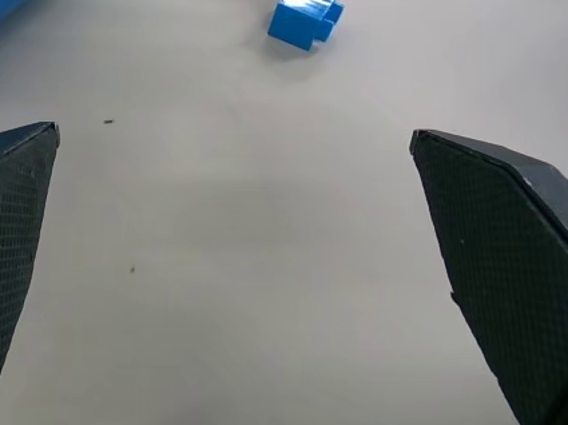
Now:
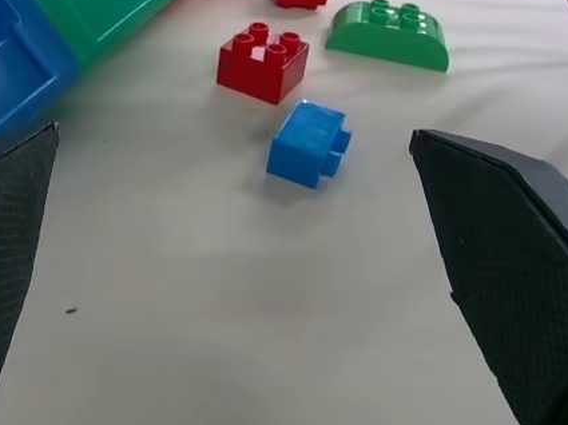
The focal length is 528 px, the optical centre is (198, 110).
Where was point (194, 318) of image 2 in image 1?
[211, 132]
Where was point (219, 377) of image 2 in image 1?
[233, 171]
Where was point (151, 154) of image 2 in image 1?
[167, 11]
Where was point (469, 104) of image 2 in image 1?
out of view
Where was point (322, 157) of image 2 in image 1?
[317, 24]
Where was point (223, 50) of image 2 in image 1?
out of view
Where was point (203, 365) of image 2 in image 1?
[220, 163]
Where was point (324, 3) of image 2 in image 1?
out of view
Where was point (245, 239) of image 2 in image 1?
[250, 82]
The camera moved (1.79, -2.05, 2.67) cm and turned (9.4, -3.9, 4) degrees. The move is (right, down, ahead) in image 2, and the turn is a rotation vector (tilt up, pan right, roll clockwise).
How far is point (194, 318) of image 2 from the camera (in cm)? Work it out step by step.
In image 1: (211, 132)
Lens distortion: small
With the camera's turn undone = (211, 132) rotated by (-9.4, 3.9, -4) degrees = (252, 218)
Parallax in y = 218 - 318 = -100 px
Pixels from centre = 218 - 110 = 108 px
Depth = (focal length * move down - pixels from centre * move ahead) / parallax = (528 * (-2.05) - 108 * 2.67) / (-100) = (-1082.4 - 288.36) / (-100) = -1370.76 / (-100) = 13.7 cm
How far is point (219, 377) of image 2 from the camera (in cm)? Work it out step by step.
In image 1: (233, 171)
Lens distortion: small
With the camera's turn undone = (233, 171) rotated by (-9.4, 3.9, -4) degrees = (279, 258)
Parallax in y = 258 - 377 = -119 px
Pixels from centre = 258 - 110 = 148 px
Depth = (focal length * move down - pixels from centre * move ahead) / parallax = (528 * (-2.05) - 148 * 2.67) / (-119) = (-1082.4 - 395.16) / (-119) = -1477.56 / (-119) = 12.4 cm
